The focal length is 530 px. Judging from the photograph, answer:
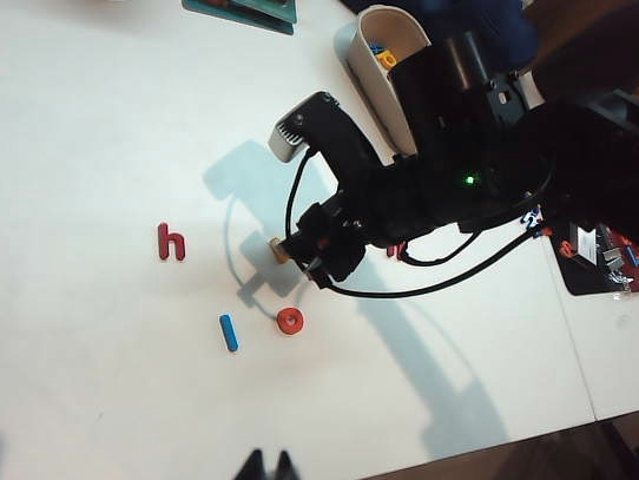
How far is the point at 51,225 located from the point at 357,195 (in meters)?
0.236

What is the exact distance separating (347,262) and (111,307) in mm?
185

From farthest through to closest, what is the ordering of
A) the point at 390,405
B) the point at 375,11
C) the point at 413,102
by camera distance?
the point at 375,11, the point at 390,405, the point at 413,102

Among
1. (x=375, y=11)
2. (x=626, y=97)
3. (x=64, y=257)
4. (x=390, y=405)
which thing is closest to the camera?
(x=626, y=97)

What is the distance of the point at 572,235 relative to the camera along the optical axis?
75.7 centimetres

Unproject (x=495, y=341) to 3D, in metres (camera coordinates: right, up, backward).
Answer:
(0.203, -0.117, -0.614)

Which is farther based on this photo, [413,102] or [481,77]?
[413,102]

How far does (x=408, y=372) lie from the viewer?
1.754 ft

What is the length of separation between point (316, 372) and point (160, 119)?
0.889ft

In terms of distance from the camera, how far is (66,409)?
0.374 metres

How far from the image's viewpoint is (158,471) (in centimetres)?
38.8

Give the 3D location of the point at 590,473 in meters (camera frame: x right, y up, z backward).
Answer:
(0.855, -0.739, -1.676)

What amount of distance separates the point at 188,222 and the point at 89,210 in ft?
0.263

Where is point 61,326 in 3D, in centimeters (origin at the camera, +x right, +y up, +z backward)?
(-18.8, -6.3, -39.1)

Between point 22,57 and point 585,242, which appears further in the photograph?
point 585,242

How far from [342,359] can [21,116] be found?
341mm

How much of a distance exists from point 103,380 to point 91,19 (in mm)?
326

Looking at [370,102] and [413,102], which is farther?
[370,102]

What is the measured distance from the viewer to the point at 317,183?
56.4cm

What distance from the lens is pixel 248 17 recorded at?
60.0 centimetres

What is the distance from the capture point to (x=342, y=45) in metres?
0.664

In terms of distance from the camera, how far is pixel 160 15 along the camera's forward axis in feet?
1.771

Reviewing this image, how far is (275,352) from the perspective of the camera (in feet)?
1.539
